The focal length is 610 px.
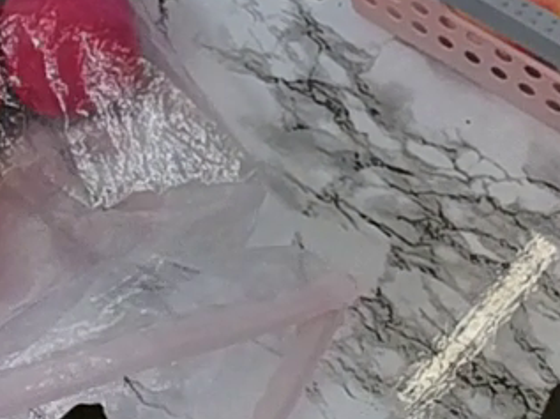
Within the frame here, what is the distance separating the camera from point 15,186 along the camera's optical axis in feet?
1.007

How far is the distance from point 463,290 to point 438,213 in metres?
0.037

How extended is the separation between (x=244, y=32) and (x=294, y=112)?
5.8cm

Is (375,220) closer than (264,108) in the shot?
Yes

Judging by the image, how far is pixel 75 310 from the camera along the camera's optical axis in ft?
0.912

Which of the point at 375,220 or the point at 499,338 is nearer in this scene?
the point at 499,338

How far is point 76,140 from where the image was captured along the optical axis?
310 mm

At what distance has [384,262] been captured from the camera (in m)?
0.263

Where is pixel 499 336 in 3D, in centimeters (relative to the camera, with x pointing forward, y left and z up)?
(24.3, -9.1, -5.6)

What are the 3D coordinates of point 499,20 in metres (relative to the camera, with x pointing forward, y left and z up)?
(0.205, -0.080, 0.068)

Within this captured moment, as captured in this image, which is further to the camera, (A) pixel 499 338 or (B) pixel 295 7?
(B) pixel 295 7

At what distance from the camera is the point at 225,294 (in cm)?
26.9

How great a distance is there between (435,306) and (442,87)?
0.353 feet

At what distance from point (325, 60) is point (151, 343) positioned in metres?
0.162

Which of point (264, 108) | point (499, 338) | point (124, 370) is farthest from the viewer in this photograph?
point (264, 108)

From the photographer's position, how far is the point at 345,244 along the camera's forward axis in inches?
10.57

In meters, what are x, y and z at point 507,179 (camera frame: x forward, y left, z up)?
(0.266, -0.104, 0.012)

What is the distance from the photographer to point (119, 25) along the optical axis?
0.265m

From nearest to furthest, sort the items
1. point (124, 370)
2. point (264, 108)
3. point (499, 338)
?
point (499, 338) → point (124, 370) → point (264, 108)

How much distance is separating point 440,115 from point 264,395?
0.498 feet

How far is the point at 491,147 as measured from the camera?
10.72 inches

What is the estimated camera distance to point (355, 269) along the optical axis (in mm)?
264

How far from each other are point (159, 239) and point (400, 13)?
15.6cm
